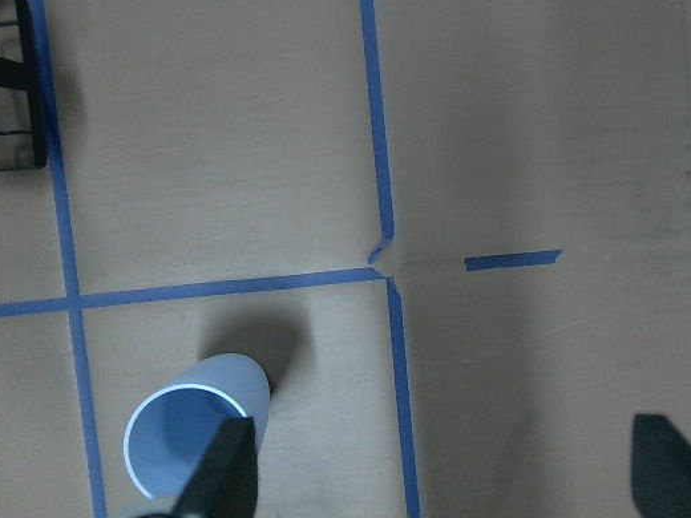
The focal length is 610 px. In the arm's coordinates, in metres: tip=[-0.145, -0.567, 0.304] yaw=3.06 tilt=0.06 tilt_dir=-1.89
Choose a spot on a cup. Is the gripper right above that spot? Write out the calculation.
Cup: pixel (173, 425)
Going straight down, the gripper lands at: (410, 260)
Gap right in the image ≈ -0.165 m
Gap up in the image ≈ -0.106 m
Image right, in the arm's axes = (cos(yaw), sin(yaw)) = (cos(3.06), sin(3.06)) = (-0.997, 0.082)
Image up, in the arm's axes = (-sin(yaw), cos(yaw)) = (-0.082, -0.997)
Move = gap right · image right + gap up · image up = -0.165 · (-0.997, 0.082) + (-0.106) · (-0.082, -0.997) = (0.173, 0.092) m
Goal = tip + move = (-0.145, -0.567) + (0.173, 0.092) = (0.028, -0.475) m
Distance to move = √(0.173² + 0.092²) = 0.196 m
Lined up (within 0.02 m)? 0.196 ≥ 0.02, so no
